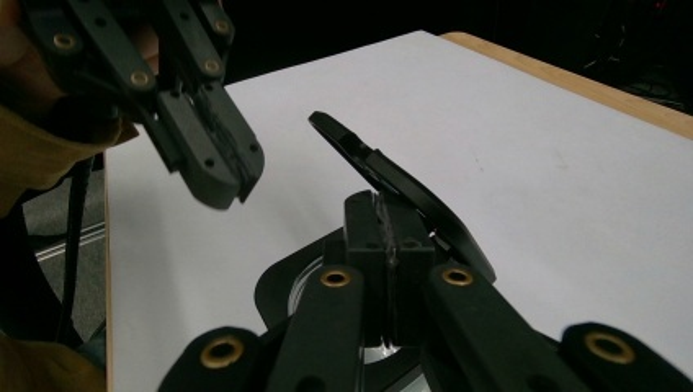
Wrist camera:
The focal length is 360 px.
Q: how much farther is pixel (667, 20) compared to pixel (528, 294)
Measure in cm.
A: 124.7 cm
Q: Is the collar at pixel (281, 289) nearer than 6 cm to the camera or not? Reply YES or NO.
A: NO
Q: From where this photo was taken, how far away is pixel (58, 74), in cm?
A: 12.3 cm
Q: Is it more than 18 cm from the camera to pixel (527, 79)? Reply YES or NO.
A: YES
Q: At what distance from the camera does pixel (223, 142) appear, in cm?
A: 13.0 cm
Q: Depth reading at pixel (182, 17), in cm?
A: 13.5 cm
Q: I want to know how far pixel (131, 66) is from the camera. Measure in cm.
A: 12.2 cm
